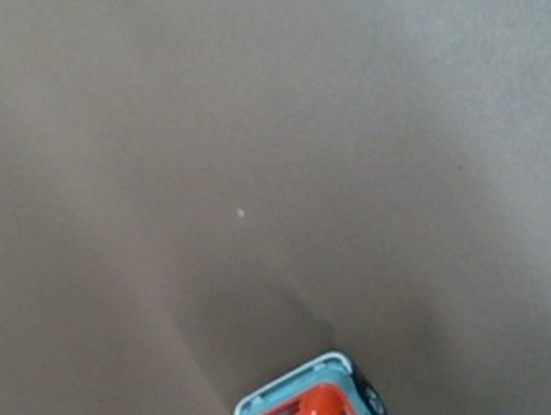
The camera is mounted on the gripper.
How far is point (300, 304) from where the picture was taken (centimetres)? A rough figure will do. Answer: 31 cm
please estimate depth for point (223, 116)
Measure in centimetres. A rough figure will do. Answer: 30 cm
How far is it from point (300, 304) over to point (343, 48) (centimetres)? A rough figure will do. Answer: 9 cm
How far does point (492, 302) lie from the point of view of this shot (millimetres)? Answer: 291 mm
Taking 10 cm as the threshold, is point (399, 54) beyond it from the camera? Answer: Yep
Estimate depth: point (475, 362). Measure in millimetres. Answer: 295 mm
